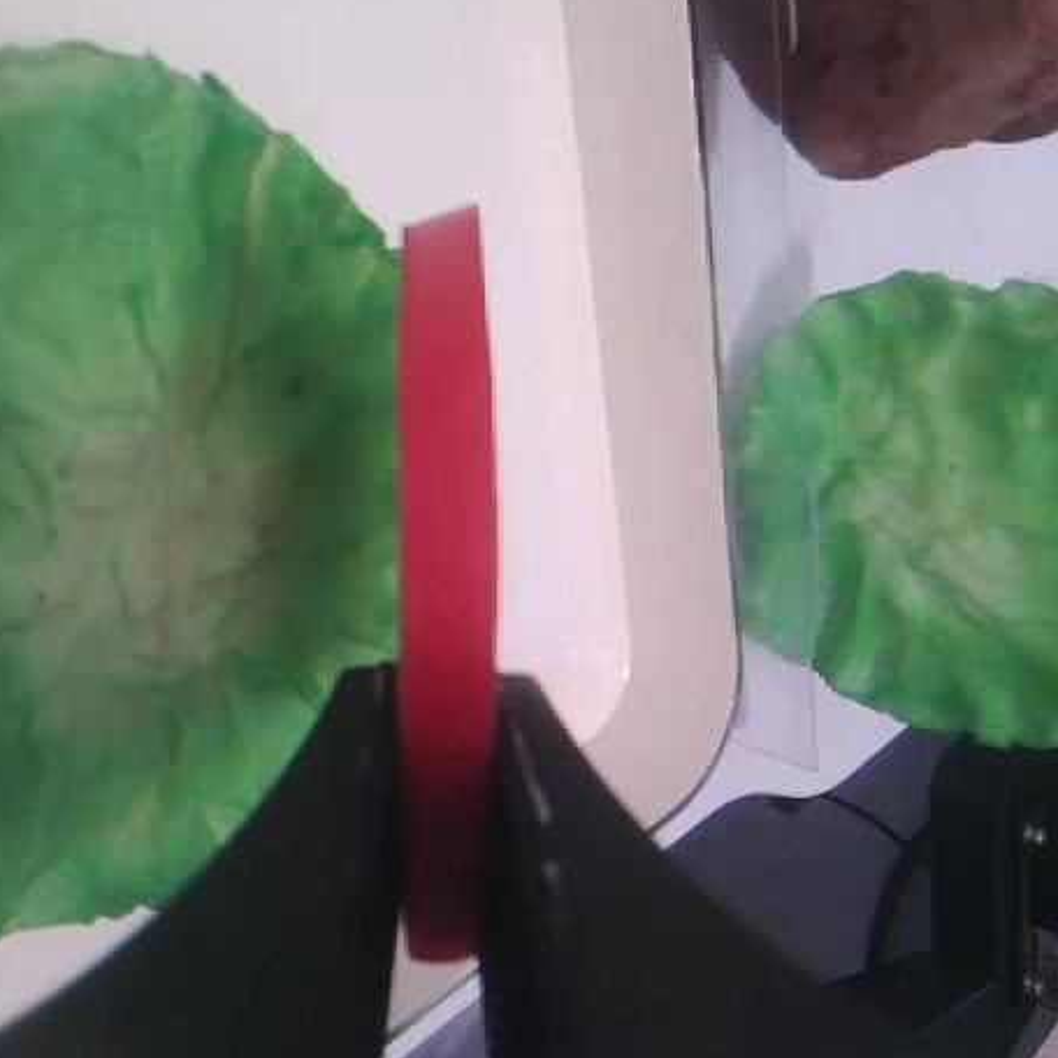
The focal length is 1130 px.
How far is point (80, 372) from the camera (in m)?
0.154
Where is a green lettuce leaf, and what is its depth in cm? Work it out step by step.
Location: (45, 344)
Edges: (42, 49), (42, 924)
Size in pixels = 924 − 49 = 875 px
Real size ≈ 11.9 cm
Distance = focal length × real size / size in pixels = 1130 × 11.9 / 875 = 15.4 cm
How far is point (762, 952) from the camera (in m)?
0.070
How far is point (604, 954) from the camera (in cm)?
6.9
